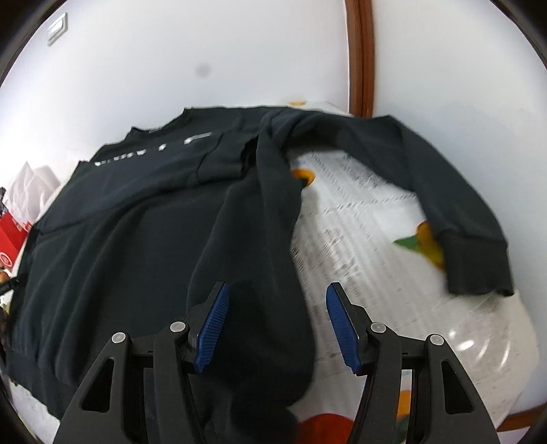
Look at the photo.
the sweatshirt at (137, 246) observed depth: 16.1 centimetres.
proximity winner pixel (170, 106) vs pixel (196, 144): Pixel (196, 144).
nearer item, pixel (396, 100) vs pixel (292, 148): Pixel (292, 148).
